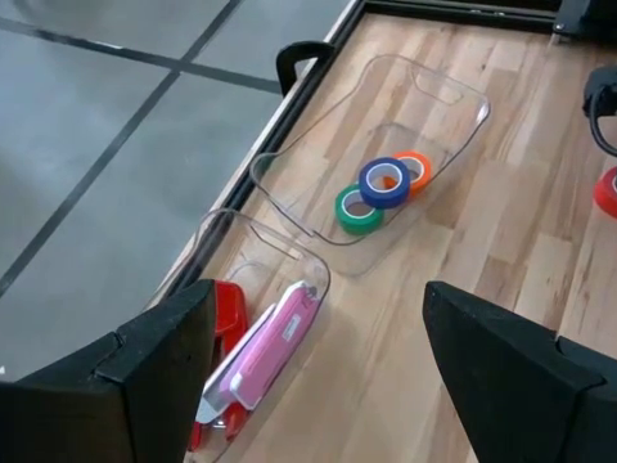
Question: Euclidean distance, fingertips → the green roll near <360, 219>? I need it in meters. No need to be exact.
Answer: 0.41 meters.

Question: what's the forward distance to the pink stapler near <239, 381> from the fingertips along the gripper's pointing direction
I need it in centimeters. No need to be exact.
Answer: 19 centimeters.

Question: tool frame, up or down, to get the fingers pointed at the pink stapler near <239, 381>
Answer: Down.

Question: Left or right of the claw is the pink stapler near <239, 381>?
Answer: Left.

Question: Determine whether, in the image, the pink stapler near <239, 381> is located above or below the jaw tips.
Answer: Below.

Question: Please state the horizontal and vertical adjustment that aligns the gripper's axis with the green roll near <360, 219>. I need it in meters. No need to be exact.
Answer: Right by 0.08 meters; down by 0.10 meters.

